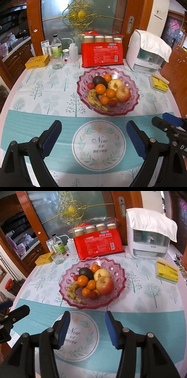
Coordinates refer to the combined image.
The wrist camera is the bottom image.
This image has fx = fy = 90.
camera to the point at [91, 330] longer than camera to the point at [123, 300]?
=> No
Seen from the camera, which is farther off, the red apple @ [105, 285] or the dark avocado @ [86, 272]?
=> dark avocado
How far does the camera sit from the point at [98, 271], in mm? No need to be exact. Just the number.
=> 371
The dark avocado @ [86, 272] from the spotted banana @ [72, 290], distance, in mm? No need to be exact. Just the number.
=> 108
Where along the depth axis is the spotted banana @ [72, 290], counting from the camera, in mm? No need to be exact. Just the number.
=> 331
